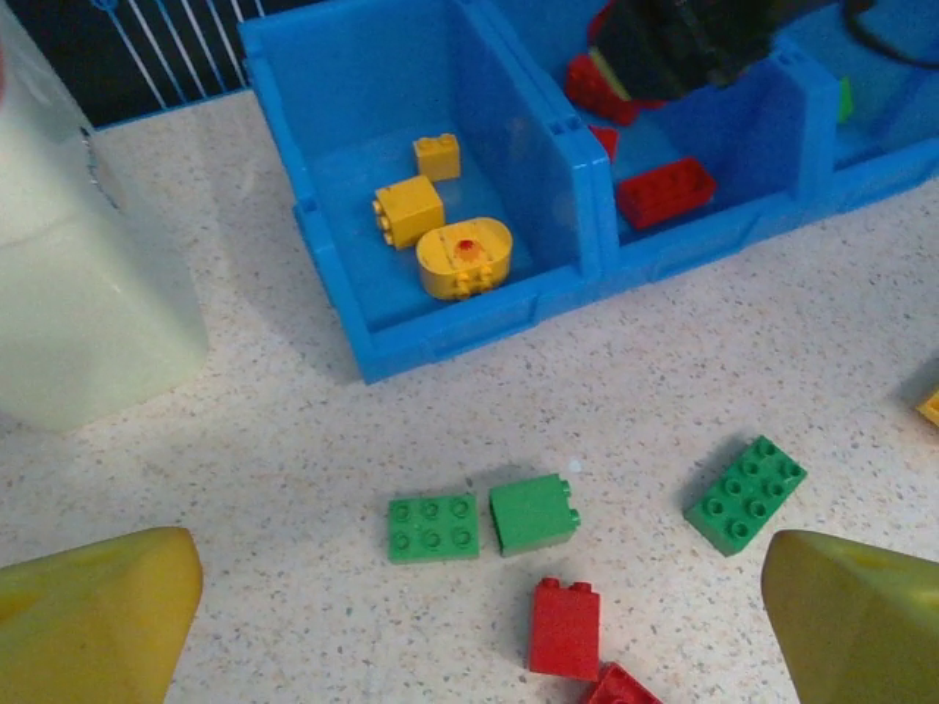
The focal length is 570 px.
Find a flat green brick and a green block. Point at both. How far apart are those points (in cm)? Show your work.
Flat green brick: at (432, 528), depth: about 30.7 cm
Green block: at (533, 512), depth: about 29.7 cm
Gap in the image plane: about 5.5 cm
Depth gap = 30.7 - 29.7 = 1.0 cm
Total distance = sqrt(gap in the image plane^2 + depth gap^2) = sqrt(5.5^2 + 1.0^2) = 5.6 cm
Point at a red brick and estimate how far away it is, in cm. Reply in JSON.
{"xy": [565, 628], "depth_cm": 27.2}
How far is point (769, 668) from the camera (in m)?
0.288
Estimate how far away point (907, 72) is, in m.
0.413
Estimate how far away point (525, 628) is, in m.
0.299
